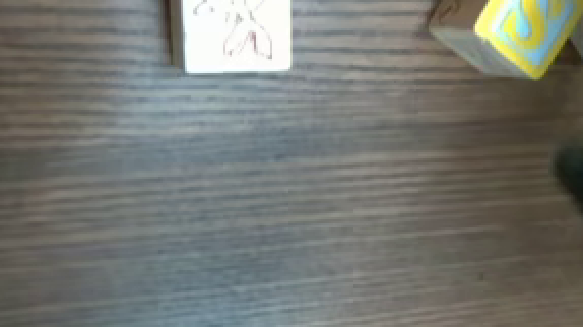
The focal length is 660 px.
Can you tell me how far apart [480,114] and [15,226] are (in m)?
0.160

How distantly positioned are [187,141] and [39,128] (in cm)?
4.4

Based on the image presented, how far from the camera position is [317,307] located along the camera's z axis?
23.4 centimetres

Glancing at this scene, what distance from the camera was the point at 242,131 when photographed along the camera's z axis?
0.701ft

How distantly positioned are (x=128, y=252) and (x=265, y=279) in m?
0.047

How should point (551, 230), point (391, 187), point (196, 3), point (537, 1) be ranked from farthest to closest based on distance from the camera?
point (551, 230), point (391, 187), point (537, 1), point (196, 3)

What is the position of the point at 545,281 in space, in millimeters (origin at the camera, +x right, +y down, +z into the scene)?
(101, 47, 259)

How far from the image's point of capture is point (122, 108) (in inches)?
7.96

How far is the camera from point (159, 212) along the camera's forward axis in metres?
0.212

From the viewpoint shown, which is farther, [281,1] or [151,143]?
[151,143]

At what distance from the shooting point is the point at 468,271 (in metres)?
0.248

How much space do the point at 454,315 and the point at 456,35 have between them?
4.21 inches

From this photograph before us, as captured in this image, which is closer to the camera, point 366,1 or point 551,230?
point 366,1

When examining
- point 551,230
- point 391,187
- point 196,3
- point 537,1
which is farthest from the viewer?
point 551,230

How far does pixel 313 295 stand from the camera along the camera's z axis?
23.2 cm

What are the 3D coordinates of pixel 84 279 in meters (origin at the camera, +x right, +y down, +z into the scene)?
(-0.066, 0.037, 0.209)

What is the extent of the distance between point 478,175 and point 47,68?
5.92 inches

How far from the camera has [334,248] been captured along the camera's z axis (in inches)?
9.09

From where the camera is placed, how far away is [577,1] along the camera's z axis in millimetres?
204

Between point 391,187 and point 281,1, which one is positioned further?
point 391,187

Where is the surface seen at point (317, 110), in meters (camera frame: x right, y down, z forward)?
(0.009, -0.017, 0.219)

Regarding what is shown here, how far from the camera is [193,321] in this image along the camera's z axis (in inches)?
8.73

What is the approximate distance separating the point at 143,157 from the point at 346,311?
9.2 centimetres
